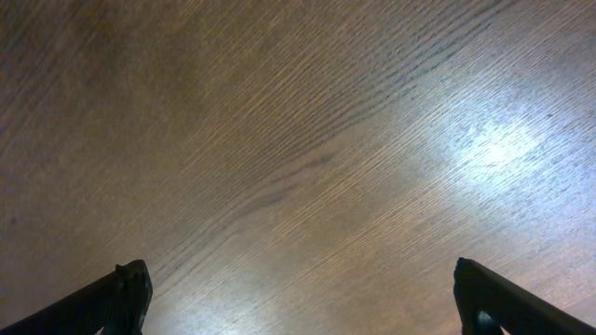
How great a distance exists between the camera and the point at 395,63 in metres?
0.203

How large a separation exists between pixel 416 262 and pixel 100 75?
0.963 feet

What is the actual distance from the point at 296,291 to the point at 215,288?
76mm

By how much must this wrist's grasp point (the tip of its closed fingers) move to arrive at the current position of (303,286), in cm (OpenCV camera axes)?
(0.8, 7.8, 18.8)

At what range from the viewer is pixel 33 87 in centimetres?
20.8

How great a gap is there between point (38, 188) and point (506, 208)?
38.2cm

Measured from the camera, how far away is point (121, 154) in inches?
8.99

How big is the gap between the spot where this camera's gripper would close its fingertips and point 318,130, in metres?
0.142

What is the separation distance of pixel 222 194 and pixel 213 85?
0.284 feet

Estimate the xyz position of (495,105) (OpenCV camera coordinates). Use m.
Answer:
(0.144, -0.044, 0.215)

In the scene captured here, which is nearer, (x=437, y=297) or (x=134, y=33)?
(x=134, y=33)

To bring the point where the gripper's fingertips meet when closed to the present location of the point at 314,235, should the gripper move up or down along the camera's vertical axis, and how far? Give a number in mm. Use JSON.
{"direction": "down", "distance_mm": 25}

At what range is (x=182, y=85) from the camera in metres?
0.208

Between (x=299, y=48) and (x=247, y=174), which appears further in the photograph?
(x=247, y=174)

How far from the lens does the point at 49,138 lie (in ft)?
0.731

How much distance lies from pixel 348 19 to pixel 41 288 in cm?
35.7

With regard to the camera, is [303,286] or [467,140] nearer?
[467,140]

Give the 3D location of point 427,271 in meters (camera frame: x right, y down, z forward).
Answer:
(0.122, 0.097, 0.276)

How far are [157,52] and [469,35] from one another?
0.206 m

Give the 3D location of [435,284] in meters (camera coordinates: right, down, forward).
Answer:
(0.132, 0.111, 0.283)

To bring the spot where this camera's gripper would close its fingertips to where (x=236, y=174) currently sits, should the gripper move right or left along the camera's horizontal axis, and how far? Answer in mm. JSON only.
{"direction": "left", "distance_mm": 46}

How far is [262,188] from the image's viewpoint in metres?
0.241

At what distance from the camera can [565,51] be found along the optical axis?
0.658ft

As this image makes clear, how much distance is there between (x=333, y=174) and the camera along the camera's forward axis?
0.236m

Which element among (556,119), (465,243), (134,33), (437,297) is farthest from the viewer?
(437,297)

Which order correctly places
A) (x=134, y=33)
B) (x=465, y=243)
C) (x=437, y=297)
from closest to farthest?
(x=134, y=33), (x=465, y=243), (x=437, y=297)

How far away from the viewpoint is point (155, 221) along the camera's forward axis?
253mm
